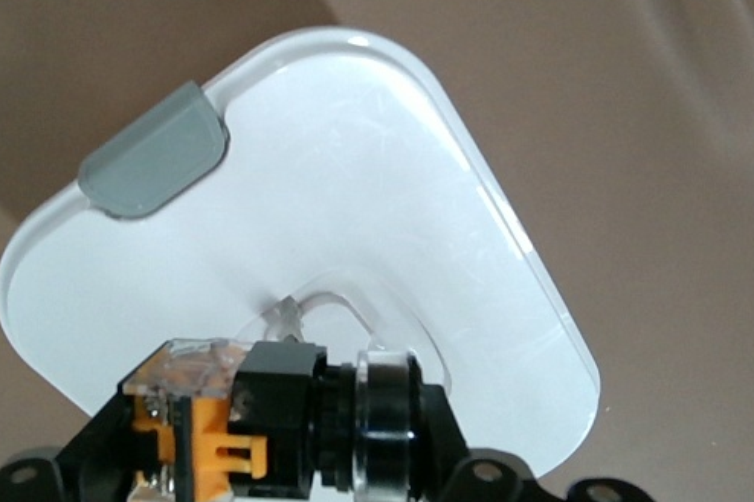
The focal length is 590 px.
To centre the grey latch in the next shot, should the wrist yaw left or right?
a. left b. right
a
If a portrait-mode effect kept the foreground crisp and blurred the background, which of the orange switch or the grey latch would end up blurrier?
a. the grey latch b. the orange switch
a
Making a collage where they overlap and the real depth order is kept, which of the grey latch or the orange switch goes behind?
a. the grey latch b. the orange switch
a
